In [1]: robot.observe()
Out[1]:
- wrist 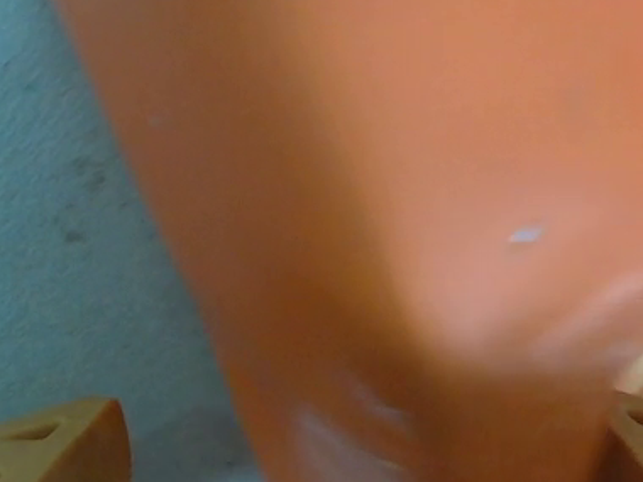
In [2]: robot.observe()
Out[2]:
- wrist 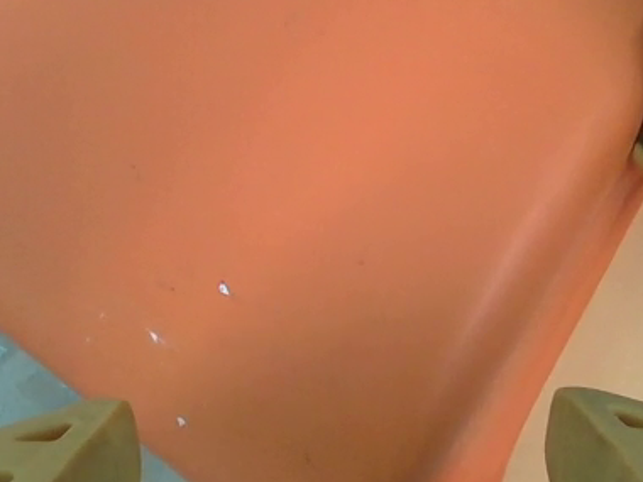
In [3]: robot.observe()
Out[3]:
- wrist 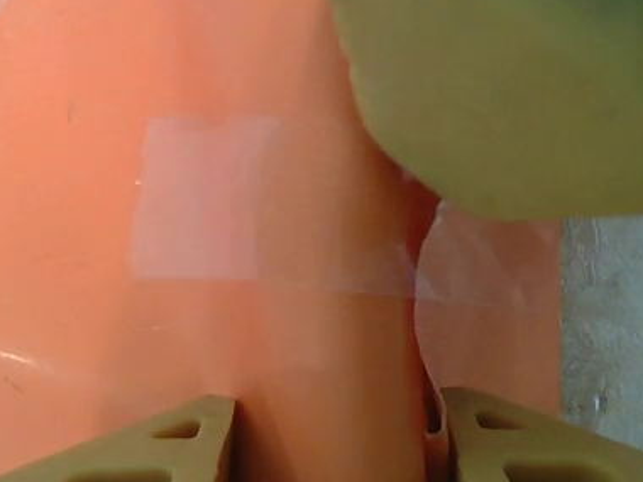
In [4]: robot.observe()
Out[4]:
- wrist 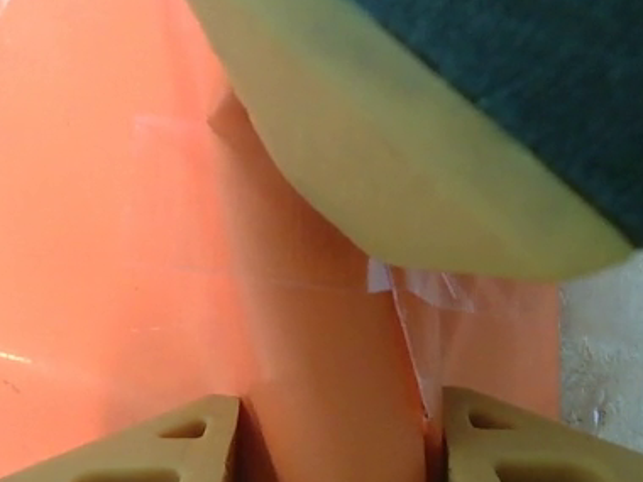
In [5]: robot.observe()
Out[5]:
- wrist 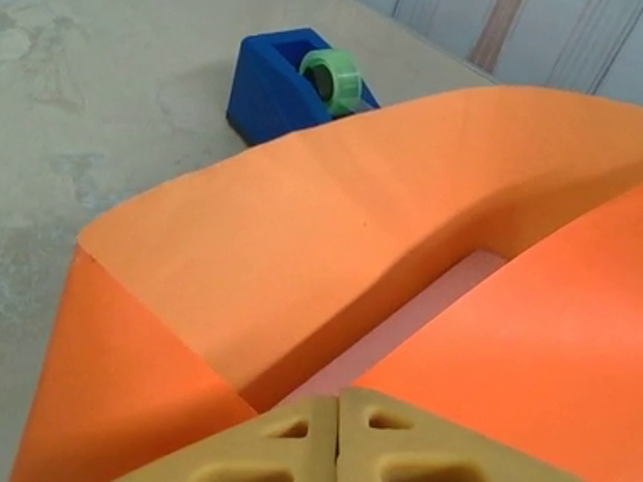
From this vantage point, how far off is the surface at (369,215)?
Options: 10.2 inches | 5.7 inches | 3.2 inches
5.7 inches
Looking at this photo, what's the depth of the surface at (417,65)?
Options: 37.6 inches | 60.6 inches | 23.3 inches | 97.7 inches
23.3 inches
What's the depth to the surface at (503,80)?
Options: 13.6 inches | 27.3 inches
27.3 inches
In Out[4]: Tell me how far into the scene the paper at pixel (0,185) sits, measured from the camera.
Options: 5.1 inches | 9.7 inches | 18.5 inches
5.1 inches
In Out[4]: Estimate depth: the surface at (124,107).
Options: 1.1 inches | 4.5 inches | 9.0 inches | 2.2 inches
4.5 inches
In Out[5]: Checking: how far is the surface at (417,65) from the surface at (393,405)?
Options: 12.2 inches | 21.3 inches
21.3 inches
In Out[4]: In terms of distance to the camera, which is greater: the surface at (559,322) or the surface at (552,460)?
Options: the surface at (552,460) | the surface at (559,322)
the surface at (559,322)
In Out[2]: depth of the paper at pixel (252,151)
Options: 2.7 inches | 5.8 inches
5.8 inches
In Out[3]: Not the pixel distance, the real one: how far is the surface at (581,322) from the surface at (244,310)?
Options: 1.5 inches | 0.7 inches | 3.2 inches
3.2 inches
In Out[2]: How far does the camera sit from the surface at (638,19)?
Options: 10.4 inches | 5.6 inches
5.6 inches
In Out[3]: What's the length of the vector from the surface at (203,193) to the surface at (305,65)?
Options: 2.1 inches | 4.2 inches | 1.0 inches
1.0 inches
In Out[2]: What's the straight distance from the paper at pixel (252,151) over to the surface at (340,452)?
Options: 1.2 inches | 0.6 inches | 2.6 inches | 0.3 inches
2.6 inches
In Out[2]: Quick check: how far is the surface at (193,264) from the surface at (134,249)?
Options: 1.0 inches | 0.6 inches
0.6 inches
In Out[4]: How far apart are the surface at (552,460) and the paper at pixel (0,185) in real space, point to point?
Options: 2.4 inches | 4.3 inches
4.3 inches
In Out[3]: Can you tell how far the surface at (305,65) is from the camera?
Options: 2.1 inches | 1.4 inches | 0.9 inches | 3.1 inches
3.1 inches
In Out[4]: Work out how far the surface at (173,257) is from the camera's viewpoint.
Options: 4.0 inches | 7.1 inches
4.0 inches
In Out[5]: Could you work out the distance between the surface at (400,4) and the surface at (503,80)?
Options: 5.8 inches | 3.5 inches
5.8 inches
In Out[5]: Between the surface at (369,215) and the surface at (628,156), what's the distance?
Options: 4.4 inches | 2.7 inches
2.7 inches
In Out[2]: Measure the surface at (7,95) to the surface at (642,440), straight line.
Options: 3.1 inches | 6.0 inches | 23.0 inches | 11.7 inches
6.0 inches
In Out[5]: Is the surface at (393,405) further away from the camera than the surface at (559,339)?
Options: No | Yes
No
